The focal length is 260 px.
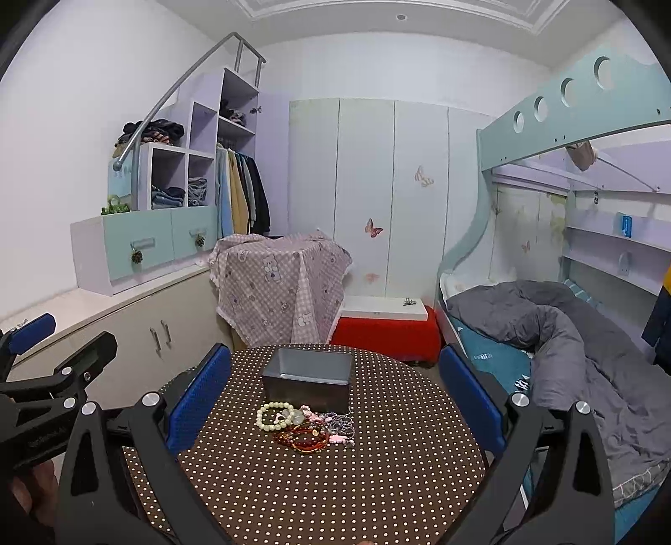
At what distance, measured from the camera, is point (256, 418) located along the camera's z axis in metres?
0.362

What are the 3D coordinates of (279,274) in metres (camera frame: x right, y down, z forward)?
(-0.247, 0.003, 1.174)

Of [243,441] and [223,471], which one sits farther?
[243,441]

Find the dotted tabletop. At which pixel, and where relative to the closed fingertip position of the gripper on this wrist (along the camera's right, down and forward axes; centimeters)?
(336, 482), offset (0.2, 23.0, 12.2)

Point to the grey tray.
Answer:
(308, 380)

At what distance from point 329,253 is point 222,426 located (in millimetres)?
1255

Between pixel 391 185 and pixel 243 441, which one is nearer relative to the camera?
pixel 243 441

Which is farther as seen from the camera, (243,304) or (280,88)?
(280,88)

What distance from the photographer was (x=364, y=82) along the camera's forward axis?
60.20 inches

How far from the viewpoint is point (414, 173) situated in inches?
64.57

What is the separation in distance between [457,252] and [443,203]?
36.2 cm

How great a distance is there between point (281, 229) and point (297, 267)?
74.5 cm

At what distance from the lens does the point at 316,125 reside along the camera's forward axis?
5.449 feet

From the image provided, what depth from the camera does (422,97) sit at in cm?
148.8

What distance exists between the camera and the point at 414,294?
184.3 centimetres

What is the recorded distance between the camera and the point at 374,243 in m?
1.810

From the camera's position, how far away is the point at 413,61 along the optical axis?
1.416 meters

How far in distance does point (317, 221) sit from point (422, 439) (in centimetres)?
166.2

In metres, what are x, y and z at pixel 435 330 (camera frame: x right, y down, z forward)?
(0.645, 0.356, 1.526)
